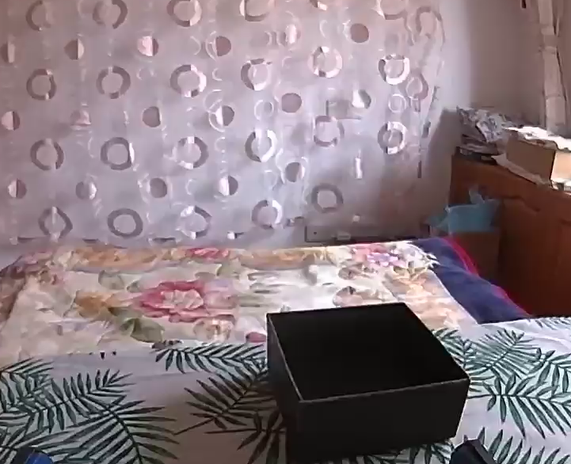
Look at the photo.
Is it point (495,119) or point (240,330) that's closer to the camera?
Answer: Point (240,330) is closer.
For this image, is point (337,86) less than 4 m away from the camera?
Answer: yes
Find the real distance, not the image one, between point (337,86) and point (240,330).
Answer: Around 1.45 m.
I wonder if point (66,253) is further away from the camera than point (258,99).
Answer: no
